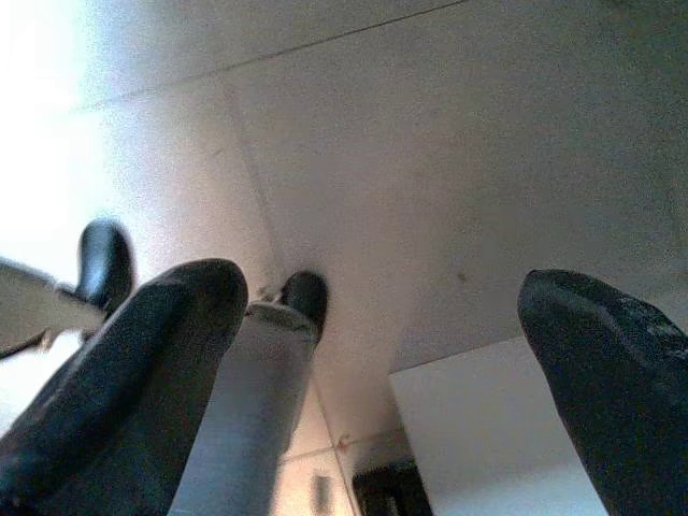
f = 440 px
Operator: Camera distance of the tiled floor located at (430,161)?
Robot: Roughly 0.647 metres
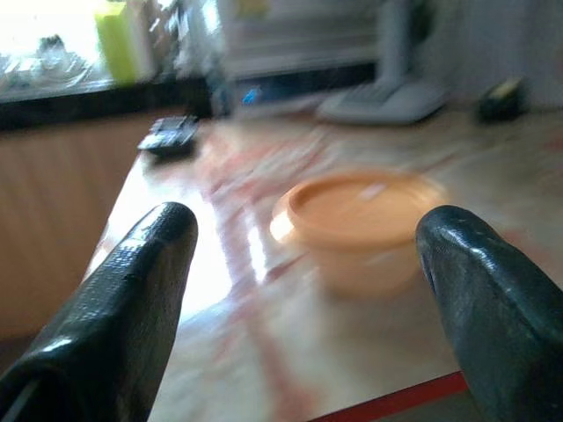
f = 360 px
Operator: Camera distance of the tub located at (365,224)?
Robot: Roughly 0.263 metres
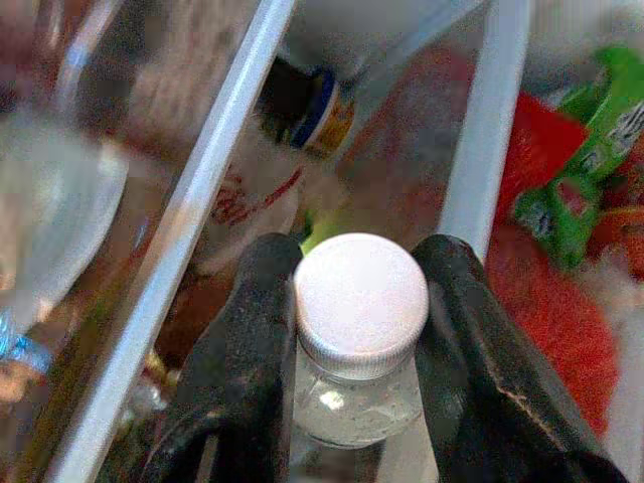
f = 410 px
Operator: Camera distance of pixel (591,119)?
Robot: Roughly 0.334 metres
